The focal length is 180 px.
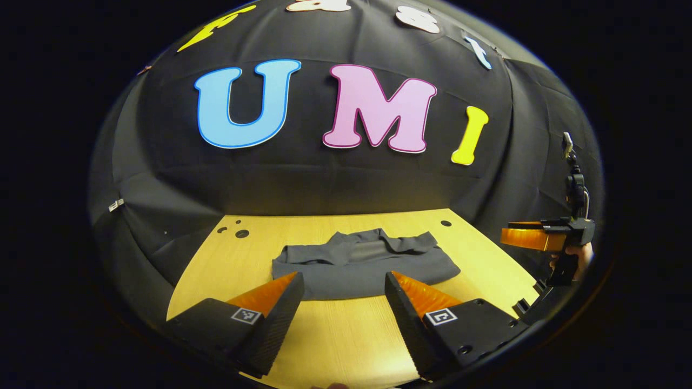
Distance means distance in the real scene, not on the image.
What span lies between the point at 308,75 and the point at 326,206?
0.508 meters

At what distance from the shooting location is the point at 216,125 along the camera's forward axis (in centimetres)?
35.9

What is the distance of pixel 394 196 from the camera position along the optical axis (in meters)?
0.653

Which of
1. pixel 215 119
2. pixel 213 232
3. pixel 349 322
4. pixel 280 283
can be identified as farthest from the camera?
pixel 213 232

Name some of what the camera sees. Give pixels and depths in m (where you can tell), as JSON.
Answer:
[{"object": "tabletop", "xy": [335, 334]}, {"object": "grey garment", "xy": [364, 264], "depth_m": 0.445}]

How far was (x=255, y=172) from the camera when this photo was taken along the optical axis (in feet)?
1.653

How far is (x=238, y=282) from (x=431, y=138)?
77.3 centimetres

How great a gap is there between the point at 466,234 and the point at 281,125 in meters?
0.813

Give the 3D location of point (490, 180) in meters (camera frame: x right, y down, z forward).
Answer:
(0.752, -0.108, 0.658)

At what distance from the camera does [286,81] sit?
0.345m

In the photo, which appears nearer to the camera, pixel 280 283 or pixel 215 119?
pixel 280 283

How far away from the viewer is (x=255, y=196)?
1.873ft

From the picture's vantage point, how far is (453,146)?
21.35 inches

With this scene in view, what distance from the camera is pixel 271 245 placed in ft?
1.635

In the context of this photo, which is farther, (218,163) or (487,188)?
(487,188)

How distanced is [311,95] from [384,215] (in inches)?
22.32

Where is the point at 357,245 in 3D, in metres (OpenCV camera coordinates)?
(0.038, 0.161, 0.510)

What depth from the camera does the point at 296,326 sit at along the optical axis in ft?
0.823
